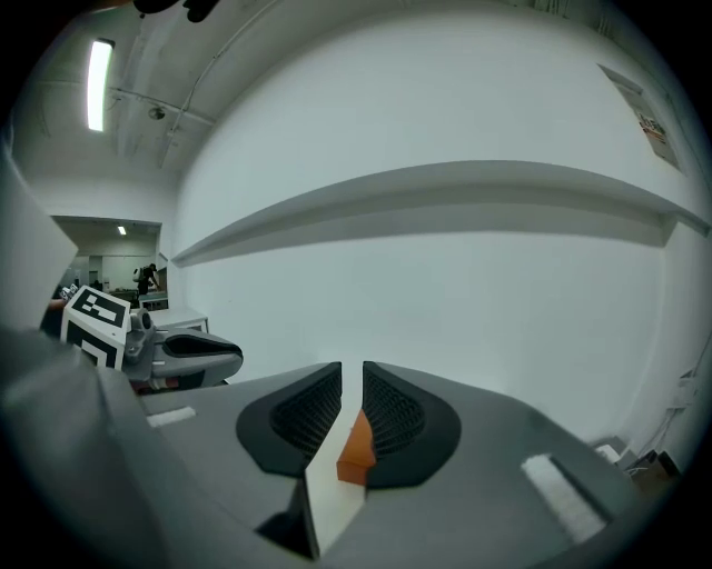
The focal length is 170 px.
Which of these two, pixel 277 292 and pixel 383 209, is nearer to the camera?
pixel 383 209

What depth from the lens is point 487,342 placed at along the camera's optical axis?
45.4cm

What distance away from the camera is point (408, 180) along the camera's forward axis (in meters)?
0.467

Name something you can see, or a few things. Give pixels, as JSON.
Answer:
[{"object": "box", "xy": [357, 447]}]

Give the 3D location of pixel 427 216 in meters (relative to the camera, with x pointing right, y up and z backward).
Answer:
(0.232, 0.220, -0.505)

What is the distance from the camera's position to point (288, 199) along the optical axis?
0.609 metres

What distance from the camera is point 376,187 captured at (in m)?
0.521

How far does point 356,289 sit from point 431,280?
270mm

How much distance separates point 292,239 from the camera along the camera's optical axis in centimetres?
76.1

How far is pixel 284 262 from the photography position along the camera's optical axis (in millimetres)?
793

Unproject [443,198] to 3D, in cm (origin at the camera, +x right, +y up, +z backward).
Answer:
(28.2, 27.7, -47.8)

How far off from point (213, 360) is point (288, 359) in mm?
817

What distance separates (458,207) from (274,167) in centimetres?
78.9

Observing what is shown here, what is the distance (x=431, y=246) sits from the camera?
50.9cm

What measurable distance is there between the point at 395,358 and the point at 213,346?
22.65 inches

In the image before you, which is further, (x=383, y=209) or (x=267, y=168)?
(x=267, y=168)

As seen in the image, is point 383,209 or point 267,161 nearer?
point 383,209

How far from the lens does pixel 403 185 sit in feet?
1.622
